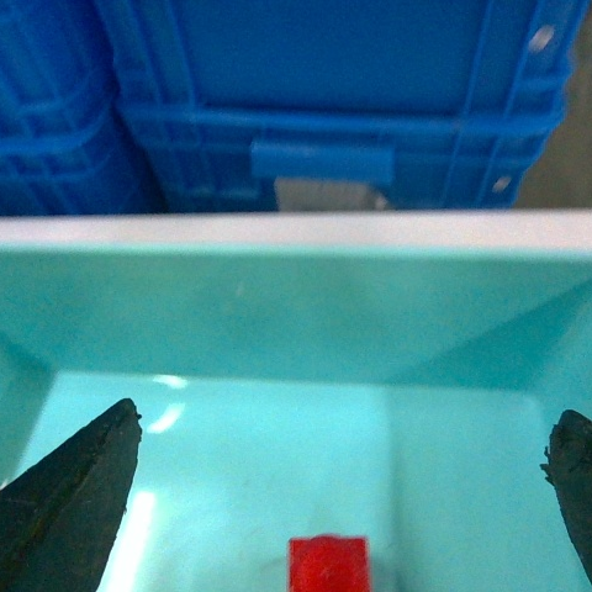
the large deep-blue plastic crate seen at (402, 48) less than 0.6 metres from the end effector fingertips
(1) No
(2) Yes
(2)
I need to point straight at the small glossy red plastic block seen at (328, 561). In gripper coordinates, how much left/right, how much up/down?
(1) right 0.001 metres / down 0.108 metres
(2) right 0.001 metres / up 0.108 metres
(1)
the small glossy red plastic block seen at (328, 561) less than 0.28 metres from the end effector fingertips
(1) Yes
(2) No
(1)
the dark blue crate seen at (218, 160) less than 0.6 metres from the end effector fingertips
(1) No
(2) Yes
(2)
